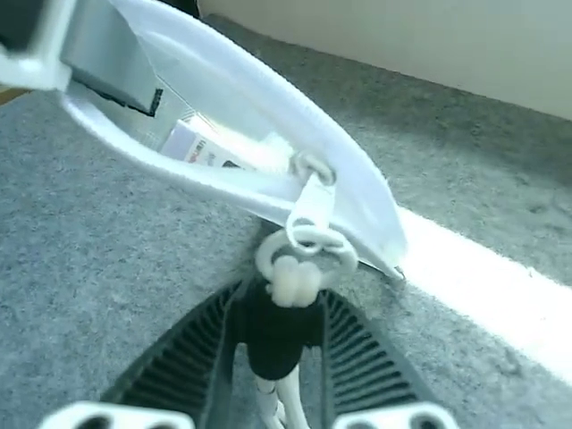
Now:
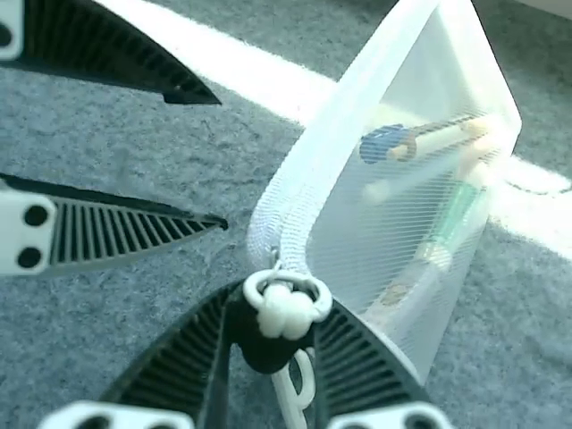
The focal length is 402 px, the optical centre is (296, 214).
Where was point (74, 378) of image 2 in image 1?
out of view
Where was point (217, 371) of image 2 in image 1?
on the gripper
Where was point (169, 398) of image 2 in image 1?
on the gripper
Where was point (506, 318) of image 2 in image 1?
out of view
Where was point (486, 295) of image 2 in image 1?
out of view
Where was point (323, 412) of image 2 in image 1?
on the gripper
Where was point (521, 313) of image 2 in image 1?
out of view
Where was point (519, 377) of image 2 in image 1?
out of view
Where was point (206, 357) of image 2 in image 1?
on the gripper
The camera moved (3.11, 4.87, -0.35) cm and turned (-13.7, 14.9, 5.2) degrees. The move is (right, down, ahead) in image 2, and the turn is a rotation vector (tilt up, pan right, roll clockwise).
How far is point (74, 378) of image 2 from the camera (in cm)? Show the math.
In image 1: out of view, so can't triangulate
Depth by eye ≈ 19.0 cm
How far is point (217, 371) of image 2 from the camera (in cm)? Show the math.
In image 1: it moves with the camera, so can't triangulate
Depth by eye ≈ 8.9 cm
